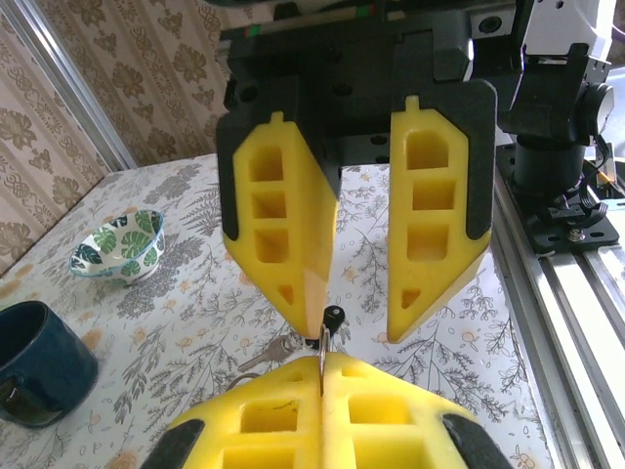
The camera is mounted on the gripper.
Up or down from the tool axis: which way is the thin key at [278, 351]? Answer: For pointing at the thin key at [278, 351], the required vertical shift in gripper coordinates is down.
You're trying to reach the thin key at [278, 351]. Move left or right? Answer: Should be left.
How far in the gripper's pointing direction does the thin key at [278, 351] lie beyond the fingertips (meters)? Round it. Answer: About 0.20 meters, forward only.
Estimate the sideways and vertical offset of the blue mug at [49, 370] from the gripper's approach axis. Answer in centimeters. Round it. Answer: Shift 23 centimeters to the left and 18 centimeters down.
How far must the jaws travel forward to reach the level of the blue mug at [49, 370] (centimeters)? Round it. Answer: It's 17 centimeters.
